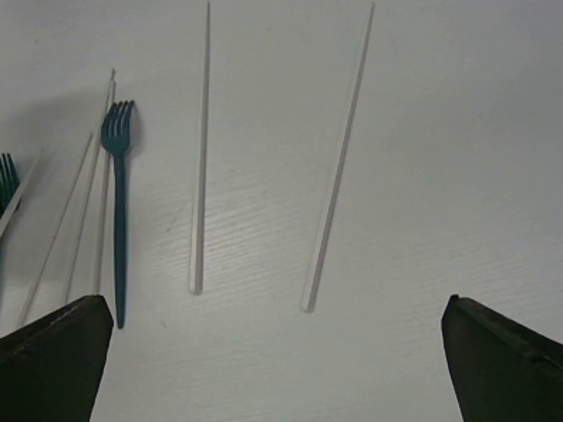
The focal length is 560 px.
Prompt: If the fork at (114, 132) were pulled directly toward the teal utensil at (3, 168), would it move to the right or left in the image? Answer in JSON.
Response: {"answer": "left"}

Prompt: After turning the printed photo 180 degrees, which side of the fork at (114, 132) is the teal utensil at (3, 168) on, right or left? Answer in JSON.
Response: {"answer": "right"}

